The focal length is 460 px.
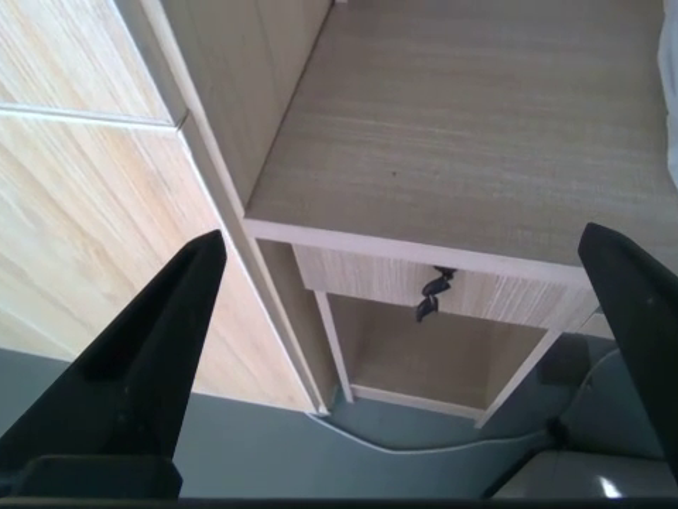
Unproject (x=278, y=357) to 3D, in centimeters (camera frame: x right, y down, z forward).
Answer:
(-8.5, 14.6, 65.5)

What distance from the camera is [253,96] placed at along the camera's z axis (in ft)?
1.25

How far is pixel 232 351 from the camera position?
67.7 centimetres

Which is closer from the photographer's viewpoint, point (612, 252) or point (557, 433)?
point (612, 252)

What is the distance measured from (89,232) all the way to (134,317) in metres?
0.40

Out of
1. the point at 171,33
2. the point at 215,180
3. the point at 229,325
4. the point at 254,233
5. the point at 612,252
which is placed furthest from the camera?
the point at 229,325

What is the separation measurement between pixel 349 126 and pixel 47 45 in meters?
0.25

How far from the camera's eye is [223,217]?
379 mm

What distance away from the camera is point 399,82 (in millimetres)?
460

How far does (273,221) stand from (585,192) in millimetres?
266

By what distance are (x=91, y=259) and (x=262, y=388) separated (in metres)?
0.42

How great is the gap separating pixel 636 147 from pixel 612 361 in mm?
758

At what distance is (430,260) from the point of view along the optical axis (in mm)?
384

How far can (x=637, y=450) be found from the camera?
2.939 ft

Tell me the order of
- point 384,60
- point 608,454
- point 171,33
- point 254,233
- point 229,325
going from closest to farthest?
point 171,33, point 254,233, point 384,60, point 229,325, point 608,454

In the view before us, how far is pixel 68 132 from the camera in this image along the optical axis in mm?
323

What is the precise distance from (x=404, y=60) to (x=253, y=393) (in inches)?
25.88

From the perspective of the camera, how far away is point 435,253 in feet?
1.23

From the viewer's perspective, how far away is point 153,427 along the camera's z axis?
0.292 ft

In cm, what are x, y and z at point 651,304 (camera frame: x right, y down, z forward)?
(6.6, 1.1, 9.4)

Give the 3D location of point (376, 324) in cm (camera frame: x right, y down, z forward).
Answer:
(7.8, 14.6, 95.6)

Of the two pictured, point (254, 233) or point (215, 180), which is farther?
point (254, 233)

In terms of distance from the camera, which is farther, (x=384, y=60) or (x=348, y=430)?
(x=348, y=430)
